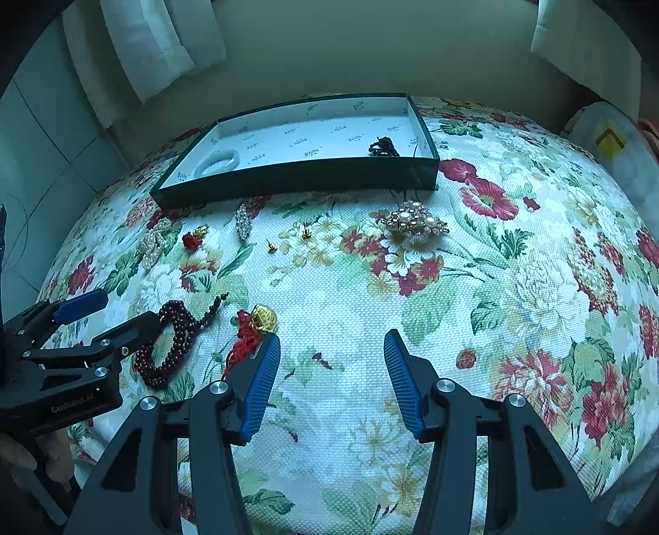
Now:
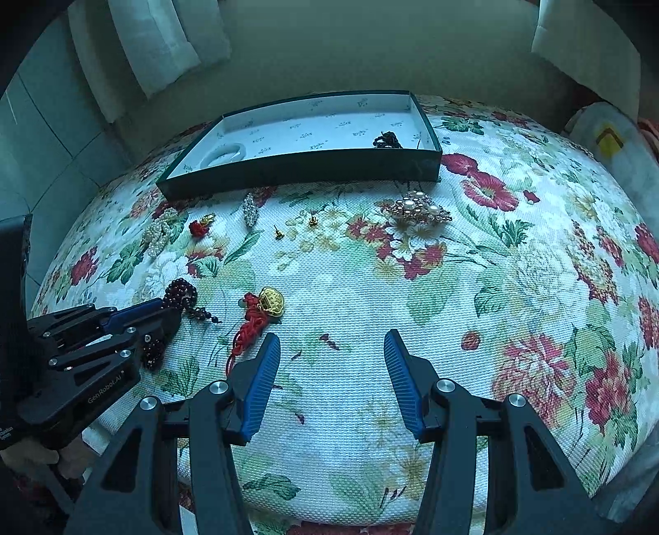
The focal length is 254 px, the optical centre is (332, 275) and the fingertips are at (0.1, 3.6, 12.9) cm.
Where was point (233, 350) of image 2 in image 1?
[226, 369]
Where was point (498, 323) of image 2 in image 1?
[494, 340]
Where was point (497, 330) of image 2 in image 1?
[493, 347]
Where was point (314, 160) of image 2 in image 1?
[307, 169]
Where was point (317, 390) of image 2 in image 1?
[310, 409]
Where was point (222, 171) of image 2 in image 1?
[215, 181]
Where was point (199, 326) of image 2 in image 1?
[193, 342]
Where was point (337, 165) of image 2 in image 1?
[331, 174]
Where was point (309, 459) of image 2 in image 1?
[303, 476]
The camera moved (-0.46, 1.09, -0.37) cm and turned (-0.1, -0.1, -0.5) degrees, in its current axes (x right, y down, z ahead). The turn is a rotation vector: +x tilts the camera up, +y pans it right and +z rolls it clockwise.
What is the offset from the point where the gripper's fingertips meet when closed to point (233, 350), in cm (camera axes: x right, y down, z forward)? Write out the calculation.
In image 1: (226, 369)
Lens distortion: too large to triangulate
Depth by eye ≈ 14.7 cm
Right of the camera ≈ -6.2 cm
Down from the camera ≈ 4.7 cm
From the fingertips = (right, down, depth) - fingertips = (-6.2, 4.7, 14.7) - (0.1, 3.6, 12.9) = (-6.3, 1.1, 1.8) cm
If I closed now, would that point be between the fingertips? no
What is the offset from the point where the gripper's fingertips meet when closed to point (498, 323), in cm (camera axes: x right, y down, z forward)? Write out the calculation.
In image 1: (494, 340)
Lens distortion: too large to triangulate
Depth by eye ≈ 13.8 cm
Right of the camera ≈ 10.9 cm
Down from the camera ≈ 3.1 cm
From the fingertips = (right, down, depth) - fingertips = (10.9, 3.1, 13.8) - (0.1, 3.6, 12.9) = (10.8, -0.5, 0.9) cm
If I closed now, would that point be between the fingertips? no
